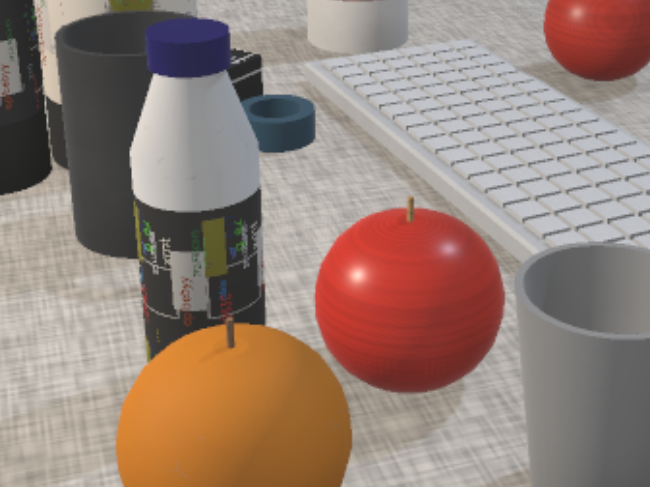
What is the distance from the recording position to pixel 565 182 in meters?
0.63

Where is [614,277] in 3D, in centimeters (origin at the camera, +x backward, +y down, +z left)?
(-43.2, 1.3, -10.4)

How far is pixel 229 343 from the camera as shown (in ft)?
1.31

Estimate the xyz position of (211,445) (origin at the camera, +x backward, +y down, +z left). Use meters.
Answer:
(-0.380, 0.061, 0.034)

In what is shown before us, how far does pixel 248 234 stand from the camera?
46.2 cm

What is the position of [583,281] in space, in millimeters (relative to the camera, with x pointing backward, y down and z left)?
(-434, 14, -93)

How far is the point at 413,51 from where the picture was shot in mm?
828

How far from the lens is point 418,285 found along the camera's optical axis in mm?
458

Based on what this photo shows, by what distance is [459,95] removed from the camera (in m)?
0.75

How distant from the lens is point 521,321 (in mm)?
402

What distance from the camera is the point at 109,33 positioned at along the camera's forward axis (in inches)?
24.43

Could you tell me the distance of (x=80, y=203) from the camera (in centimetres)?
60.8
